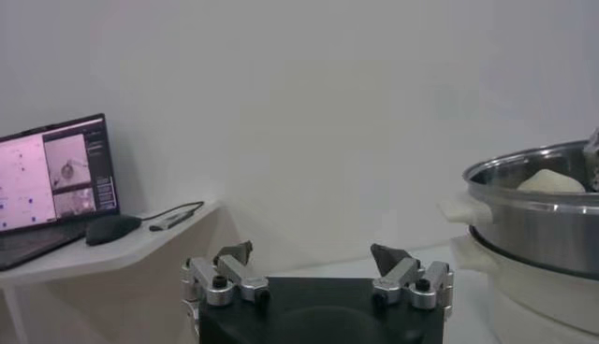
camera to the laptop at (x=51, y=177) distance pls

Around 76.0 cm.

